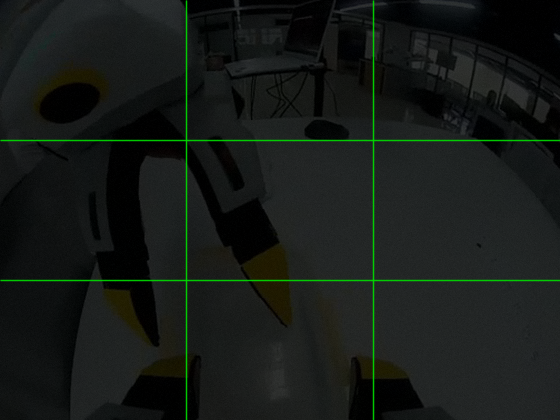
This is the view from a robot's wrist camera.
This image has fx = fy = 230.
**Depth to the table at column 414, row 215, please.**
About 0.322 metres.

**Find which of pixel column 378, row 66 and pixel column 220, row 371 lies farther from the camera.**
Pixel column 378, row 66.

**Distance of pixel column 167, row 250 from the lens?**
About 0.276 metres.

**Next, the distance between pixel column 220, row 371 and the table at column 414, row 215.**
About 0.334 metres.

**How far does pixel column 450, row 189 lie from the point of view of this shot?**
About 0.384 metres.

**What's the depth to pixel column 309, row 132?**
About 0.511 metres.

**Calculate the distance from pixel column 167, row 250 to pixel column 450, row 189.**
About 0.516 metres.

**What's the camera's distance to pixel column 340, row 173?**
About 0.399 metres.

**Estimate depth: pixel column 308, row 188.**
About 0.367 metres.

